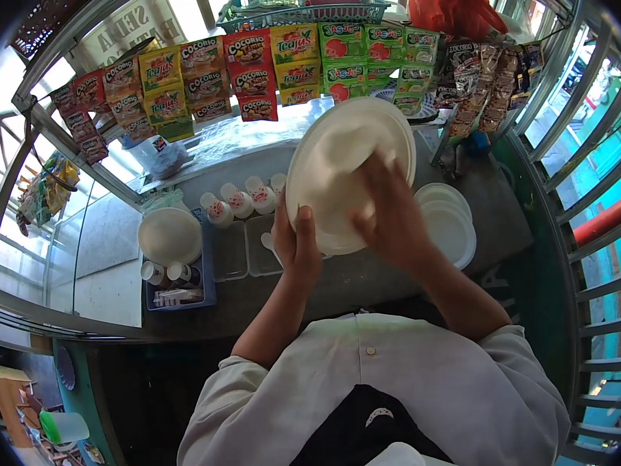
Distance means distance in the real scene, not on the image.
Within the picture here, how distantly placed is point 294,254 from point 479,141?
80.3 centimetres

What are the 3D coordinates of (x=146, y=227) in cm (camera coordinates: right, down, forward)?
(-51.0, -2.1, 61.5)

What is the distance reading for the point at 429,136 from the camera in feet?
2.363

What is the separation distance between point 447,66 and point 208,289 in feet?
2.534

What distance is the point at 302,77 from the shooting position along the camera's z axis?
343mm

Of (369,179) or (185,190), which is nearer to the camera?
(369,179)

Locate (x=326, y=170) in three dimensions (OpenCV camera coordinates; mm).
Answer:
(19, -74, 278)

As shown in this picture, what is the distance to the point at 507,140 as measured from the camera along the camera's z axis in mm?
654

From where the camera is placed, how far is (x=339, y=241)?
0.307 m

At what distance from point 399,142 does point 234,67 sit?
28.5 cm

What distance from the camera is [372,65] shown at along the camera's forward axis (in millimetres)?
313

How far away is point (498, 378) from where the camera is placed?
0.513 feet

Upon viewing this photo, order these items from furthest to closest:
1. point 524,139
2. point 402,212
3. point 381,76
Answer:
point 524,139, point 381,76, point 402,212

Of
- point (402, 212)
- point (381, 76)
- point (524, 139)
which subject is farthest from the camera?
point (524, 139)

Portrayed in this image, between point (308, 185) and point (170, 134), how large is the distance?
0.980ft

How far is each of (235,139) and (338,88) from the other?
0.352m

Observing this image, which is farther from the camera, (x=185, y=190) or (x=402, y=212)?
(x=185, y=190)

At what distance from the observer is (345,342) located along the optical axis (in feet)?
0.902

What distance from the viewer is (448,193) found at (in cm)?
62.6

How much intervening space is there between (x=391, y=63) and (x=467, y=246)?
528 millimetres

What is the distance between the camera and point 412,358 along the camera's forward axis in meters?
0.225

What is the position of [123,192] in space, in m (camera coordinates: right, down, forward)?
(-0.519, -0.117, 0.507)
